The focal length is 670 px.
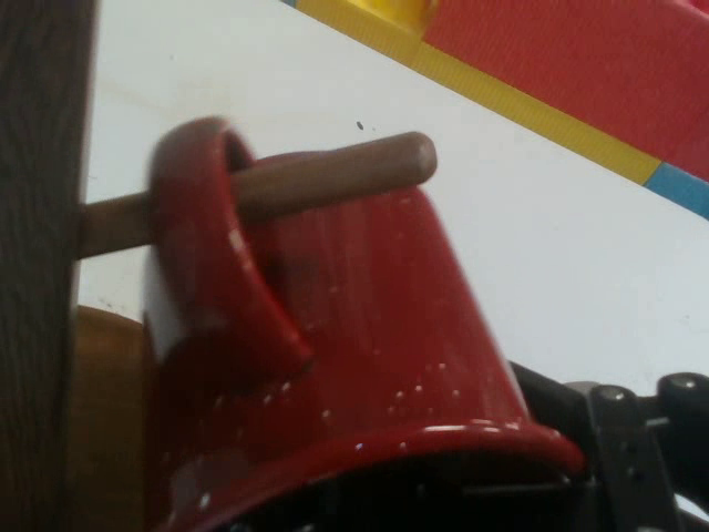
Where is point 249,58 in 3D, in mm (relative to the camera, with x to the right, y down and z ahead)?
(-66, -130, 423)

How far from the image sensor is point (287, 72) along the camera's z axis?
42.7 centimetres

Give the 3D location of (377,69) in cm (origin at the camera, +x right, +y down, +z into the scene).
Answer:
(1.5, -13.5, 46.4)

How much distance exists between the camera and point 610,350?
1.161ft

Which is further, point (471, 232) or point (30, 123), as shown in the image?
point (471, 232)

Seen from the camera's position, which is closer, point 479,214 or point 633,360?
point 633,360

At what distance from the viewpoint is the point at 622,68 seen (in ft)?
2.201

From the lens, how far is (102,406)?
227mm

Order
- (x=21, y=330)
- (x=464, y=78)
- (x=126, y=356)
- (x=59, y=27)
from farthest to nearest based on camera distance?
(x=464, y=78)
(x=126, y=356)
(x=21, y=330)
(x=59, y=27)

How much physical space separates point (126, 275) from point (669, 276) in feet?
1.039

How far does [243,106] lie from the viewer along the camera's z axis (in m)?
0.389

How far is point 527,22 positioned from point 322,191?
2.064 ft

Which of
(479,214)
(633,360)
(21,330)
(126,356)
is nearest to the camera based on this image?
(21,330)

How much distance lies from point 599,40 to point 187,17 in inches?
16.54

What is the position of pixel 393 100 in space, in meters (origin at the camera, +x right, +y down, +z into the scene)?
(0.025, -0.110, 0.446)

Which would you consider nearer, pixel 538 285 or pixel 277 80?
pixel 538 285

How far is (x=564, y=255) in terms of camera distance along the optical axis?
0.395 metres

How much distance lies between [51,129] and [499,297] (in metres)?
0.287

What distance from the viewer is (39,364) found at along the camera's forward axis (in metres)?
0.128

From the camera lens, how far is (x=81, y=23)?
0.088 m

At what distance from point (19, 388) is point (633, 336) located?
320 mm

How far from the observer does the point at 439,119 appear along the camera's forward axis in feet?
1.474

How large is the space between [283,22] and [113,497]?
0.350 m
